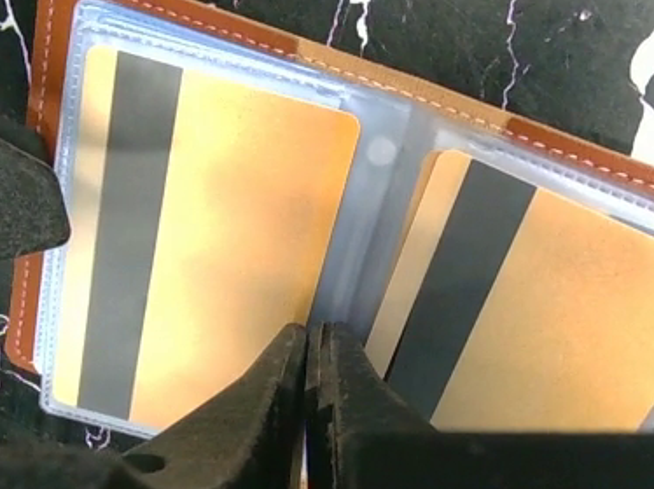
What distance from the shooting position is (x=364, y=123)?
13.0 centimetres

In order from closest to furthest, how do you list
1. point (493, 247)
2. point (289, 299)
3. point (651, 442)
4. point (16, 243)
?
point (651, 442), point (16, 243), point (493, 247), point (289, 299)

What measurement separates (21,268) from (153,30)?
0.246 ft

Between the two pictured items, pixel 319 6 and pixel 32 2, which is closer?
pixel 319 6

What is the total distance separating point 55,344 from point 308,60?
0.093m

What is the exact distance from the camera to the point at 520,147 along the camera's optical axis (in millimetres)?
122

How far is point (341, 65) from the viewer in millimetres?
131

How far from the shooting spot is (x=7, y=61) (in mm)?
164

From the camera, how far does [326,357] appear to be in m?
0.123

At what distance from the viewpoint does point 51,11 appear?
0.147 meters

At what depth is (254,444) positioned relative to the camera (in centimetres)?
7.9

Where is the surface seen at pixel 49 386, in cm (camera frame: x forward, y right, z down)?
(17.1, -6.8, 3.5)

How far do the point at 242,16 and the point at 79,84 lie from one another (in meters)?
0.037

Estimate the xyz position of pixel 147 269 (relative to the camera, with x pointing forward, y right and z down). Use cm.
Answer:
(15.3, -3.9, 0.6)

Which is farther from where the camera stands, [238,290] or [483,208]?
[238,290]

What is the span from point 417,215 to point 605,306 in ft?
0.125

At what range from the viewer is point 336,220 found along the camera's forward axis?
137 millimetres

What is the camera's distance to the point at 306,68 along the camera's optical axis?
0.130 metres

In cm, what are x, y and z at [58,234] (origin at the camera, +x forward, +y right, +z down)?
(10.9, -4.2, -0.1)

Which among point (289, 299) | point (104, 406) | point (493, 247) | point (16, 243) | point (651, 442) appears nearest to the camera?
point (651, 442)

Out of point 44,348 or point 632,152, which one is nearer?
point 632,152

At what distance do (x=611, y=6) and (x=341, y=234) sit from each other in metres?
0.064

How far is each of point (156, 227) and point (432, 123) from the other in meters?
0.063
